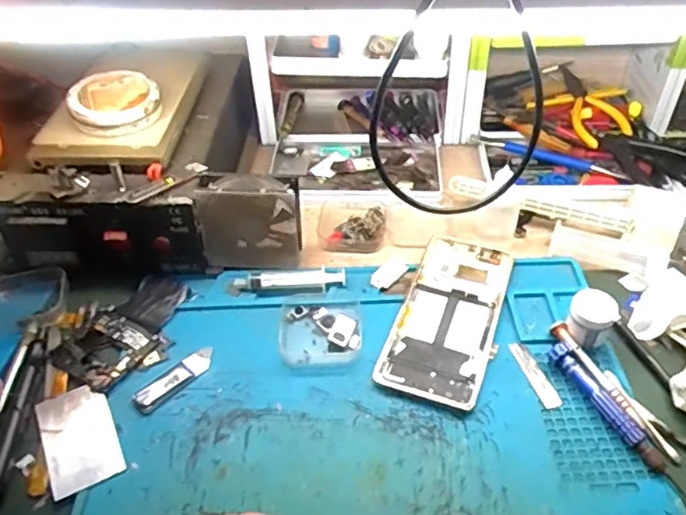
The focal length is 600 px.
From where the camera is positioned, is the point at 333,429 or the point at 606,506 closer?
the point at 606,506

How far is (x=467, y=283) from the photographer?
0.501m

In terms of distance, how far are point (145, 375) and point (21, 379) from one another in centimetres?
8.6

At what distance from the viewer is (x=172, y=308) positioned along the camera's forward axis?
505mm

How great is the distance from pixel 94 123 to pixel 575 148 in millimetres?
472

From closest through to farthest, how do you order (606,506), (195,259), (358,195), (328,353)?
1. (606,506)
2. (328,353)
3. (195,259)
4. (358,195)

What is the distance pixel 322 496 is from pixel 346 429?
50mm

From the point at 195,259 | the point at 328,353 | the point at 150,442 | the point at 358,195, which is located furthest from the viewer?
the point at 358,195

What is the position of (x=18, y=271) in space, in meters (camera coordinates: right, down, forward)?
(-0.281, 0.012, 0.521)

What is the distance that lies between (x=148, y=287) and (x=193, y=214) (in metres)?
0.083

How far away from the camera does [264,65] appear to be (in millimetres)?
622

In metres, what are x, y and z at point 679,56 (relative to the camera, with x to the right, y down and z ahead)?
(0.333, -0.199, 0.589)

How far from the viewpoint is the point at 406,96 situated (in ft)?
2.383

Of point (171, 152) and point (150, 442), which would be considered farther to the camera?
point (171, 152)

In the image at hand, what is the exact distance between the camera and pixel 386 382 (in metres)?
0.433

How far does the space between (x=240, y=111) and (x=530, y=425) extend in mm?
424

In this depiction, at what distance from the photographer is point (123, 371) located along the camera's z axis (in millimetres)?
453

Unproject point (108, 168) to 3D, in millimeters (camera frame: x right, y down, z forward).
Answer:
(-193, -73, 495)

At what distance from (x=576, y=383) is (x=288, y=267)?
0.250 metres

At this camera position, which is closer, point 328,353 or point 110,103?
point 328,353

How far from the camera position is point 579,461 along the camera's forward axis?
1.289 feet

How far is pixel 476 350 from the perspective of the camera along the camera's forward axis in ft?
1.474

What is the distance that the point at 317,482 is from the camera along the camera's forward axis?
1.276ft
